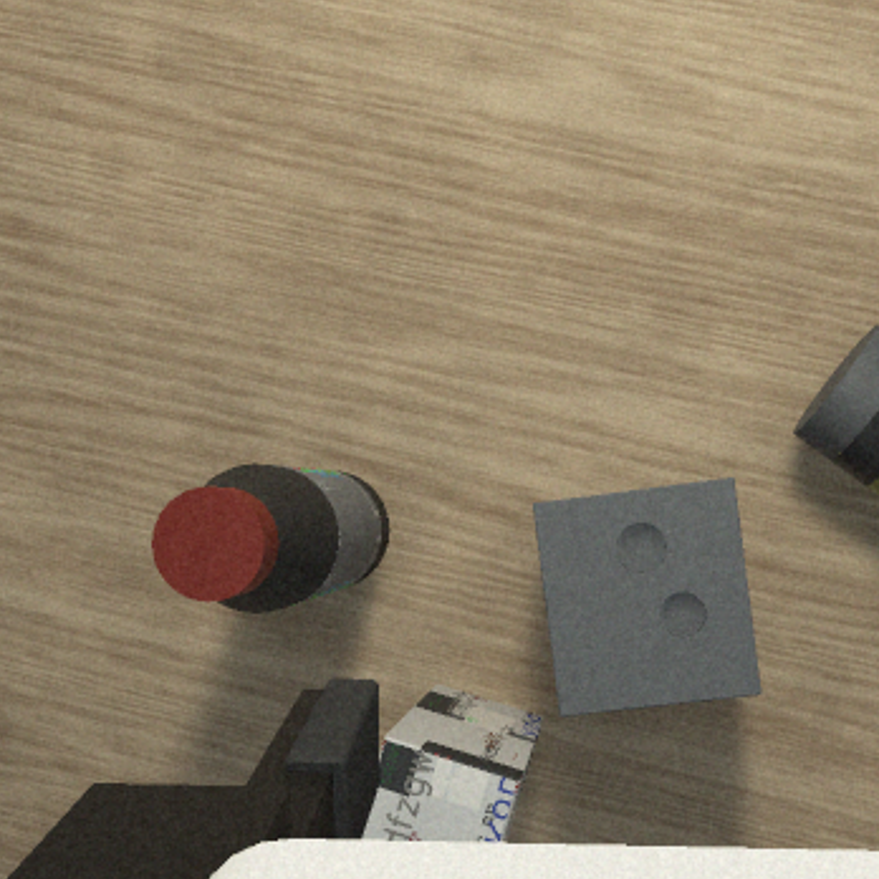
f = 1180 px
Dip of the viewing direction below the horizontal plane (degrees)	81
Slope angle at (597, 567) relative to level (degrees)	0
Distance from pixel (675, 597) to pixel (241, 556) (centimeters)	13
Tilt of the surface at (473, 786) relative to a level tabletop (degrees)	0
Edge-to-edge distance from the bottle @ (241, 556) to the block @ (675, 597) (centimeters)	6
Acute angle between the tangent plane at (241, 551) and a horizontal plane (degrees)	0
